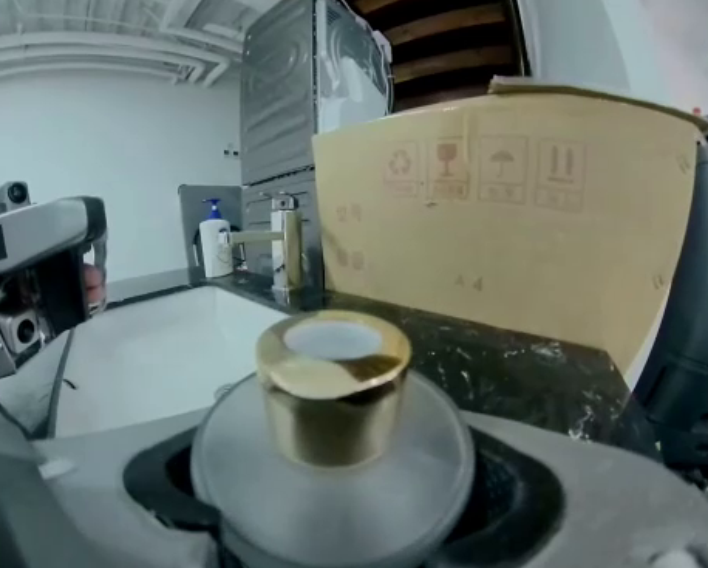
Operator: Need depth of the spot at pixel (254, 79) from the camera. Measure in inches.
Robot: about 30.4 inches
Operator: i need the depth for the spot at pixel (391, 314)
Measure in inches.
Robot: about 12.9 inches
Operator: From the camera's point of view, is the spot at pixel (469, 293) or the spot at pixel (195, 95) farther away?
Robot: the spot at pixel (195, 95)
